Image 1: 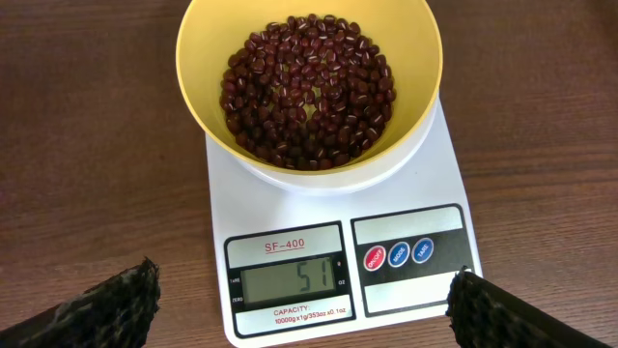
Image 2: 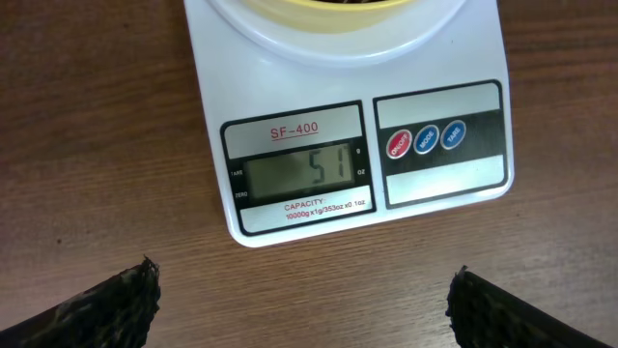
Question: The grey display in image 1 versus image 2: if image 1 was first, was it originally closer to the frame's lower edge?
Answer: yes

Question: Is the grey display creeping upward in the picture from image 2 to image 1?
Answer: no

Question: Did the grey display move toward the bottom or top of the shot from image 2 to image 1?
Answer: bottom

